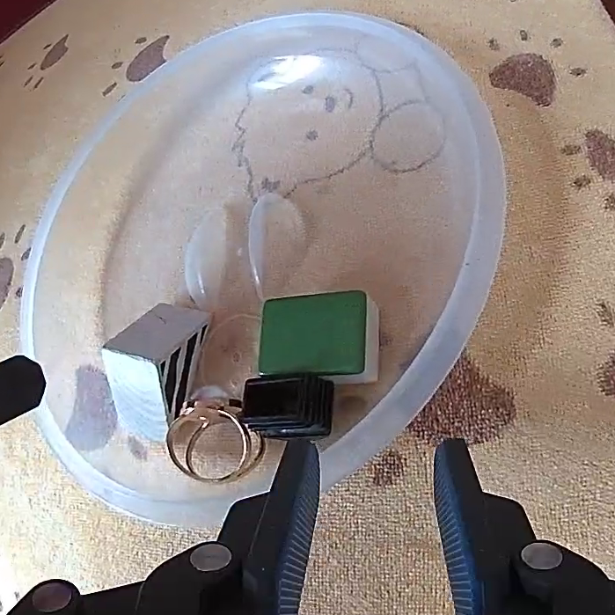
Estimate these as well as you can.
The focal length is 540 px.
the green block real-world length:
0.042 m.
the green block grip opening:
0.028 m.
